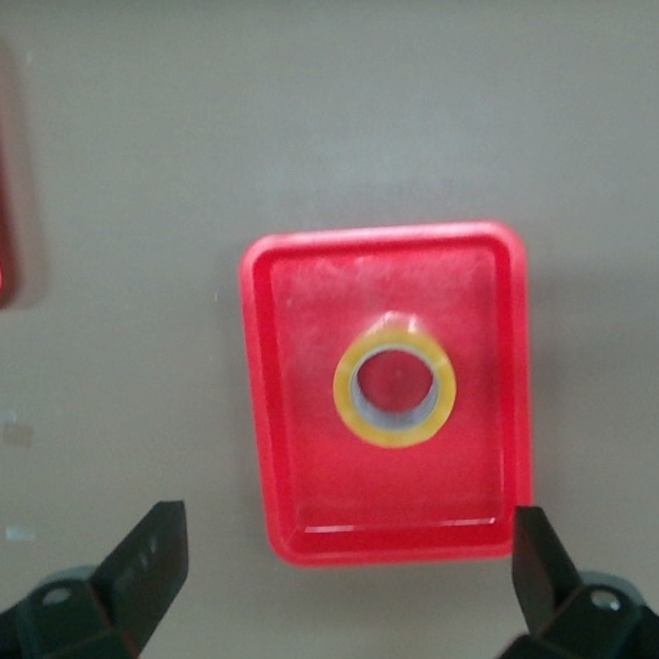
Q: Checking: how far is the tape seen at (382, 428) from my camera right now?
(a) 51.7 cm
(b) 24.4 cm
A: (a)
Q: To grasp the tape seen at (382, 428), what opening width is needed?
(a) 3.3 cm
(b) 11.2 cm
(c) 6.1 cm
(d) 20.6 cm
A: (b)
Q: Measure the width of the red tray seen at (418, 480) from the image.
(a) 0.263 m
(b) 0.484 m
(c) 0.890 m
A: (a)
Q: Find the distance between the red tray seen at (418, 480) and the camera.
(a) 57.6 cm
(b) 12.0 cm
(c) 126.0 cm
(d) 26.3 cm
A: (a)
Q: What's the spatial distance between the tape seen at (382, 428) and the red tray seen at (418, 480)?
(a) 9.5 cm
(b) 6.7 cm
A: (a)
